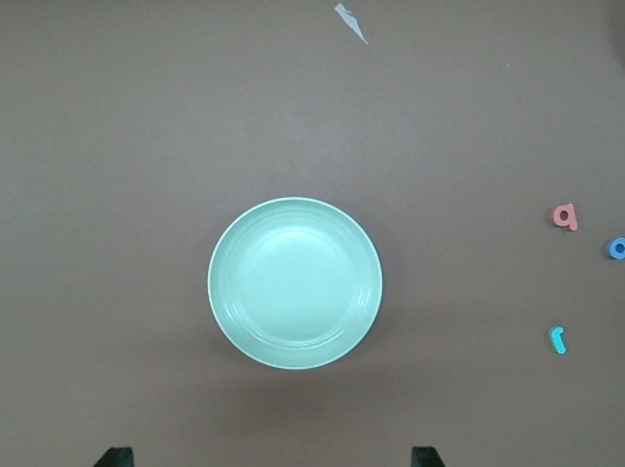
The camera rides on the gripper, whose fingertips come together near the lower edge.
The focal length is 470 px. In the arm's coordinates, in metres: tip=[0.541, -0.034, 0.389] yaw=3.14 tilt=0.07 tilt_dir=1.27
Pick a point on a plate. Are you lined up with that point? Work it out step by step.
Plate: pixel (295, 278)
Going straight down, the gripper lands at: (301, 283)
Gap right in the image ≈ -0.007 m
Gap up in the image ≈ 0.006 m
Image right, in the arm's axes = (cos(yaw), sin(yaw)) = (cos(3.14), sin(3.14)) = (-1.000, 0.002)
Image up, in the arm's axes = (-sin(yaw), cos(yaw)) = (-0.002, -1.000)
Move = gap right * image right + gap up * image up = -0.007 * (-1.000, 0.002) + 0.006 * (-0.002, -1.000) = (0.007, -0.006) m
Target = tip + move = (0.541, -0.034) + (0.007, -0.006) = (0.548, -0.040) m
Length of the move = sqrt(0.007^2 + (-0.006)^2) = 0.009 m
Lined up (within 0.02 m)? 0.009 < 0.02, so yes
